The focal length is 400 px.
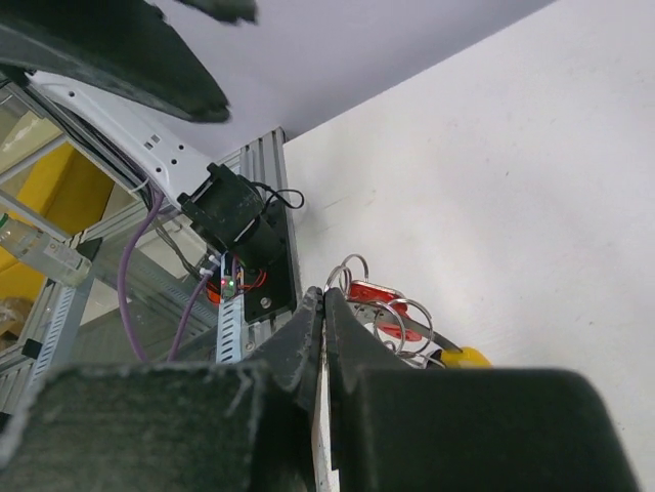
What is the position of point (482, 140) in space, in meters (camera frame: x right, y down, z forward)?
(0.192, -0.135, 0.497)

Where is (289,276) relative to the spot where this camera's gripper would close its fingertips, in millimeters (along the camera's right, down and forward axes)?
(-48, 16, 347)

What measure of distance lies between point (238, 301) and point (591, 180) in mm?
426

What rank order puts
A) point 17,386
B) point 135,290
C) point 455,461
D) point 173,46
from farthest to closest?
point 135,290
point 17,386
point 173,46
point 455,461

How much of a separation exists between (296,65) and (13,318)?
7.924 ft

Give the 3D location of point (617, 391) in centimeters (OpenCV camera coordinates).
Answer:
(21.1, 10.4, 28.9)

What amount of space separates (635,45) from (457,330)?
0.420 metres

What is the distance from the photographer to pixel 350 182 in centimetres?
56.2

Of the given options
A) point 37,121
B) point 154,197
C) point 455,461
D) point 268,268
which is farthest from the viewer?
point 37,121

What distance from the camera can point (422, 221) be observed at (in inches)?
18.24

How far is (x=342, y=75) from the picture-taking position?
27.51 inches

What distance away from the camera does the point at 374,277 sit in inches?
17.66

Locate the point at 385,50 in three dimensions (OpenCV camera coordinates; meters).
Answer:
(0.096, -0.338, 0.677)

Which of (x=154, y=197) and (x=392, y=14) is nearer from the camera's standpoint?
(x=392, y=14)

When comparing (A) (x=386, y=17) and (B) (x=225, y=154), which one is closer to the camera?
(A) (x=386, y=17)

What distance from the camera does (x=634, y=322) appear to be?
31.0 cm

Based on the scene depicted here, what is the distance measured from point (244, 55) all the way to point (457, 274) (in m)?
0.504

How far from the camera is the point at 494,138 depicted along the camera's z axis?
1.603ft

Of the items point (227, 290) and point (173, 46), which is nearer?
point (173, 46)

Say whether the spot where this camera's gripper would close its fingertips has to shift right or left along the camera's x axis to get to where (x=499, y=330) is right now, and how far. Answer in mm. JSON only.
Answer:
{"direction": "right", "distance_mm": 153}

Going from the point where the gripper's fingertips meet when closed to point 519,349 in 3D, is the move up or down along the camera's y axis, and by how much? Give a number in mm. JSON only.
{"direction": "down", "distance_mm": 67}

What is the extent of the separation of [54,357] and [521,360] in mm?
688

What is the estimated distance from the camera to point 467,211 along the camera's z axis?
0.444 metres

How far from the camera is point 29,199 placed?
2.411 meters

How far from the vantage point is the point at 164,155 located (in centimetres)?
42.3

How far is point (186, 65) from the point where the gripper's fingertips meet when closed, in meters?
0.088

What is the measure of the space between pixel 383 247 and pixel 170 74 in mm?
378
